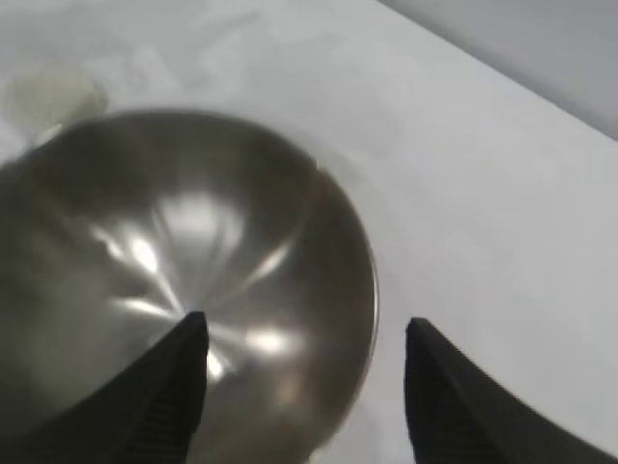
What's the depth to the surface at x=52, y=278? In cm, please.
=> 27.7cm.
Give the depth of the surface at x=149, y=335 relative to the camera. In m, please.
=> 0.294m.
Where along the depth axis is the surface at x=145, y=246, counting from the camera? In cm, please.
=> 30.0cm.
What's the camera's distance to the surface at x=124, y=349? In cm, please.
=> 29.1cm.
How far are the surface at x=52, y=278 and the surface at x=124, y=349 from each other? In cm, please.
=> 5.6cm.
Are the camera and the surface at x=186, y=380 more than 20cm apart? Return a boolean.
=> False
